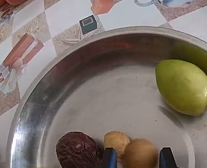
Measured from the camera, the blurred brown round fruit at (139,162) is 11 cm away.
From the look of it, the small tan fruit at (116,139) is 15 cm from the camera.
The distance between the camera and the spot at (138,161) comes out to 11 cm.
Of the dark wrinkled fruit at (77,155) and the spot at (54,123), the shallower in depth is the dark wrinkled fruit at (77,155).
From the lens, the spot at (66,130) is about 20 cm away.
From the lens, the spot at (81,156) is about 15 cm away.
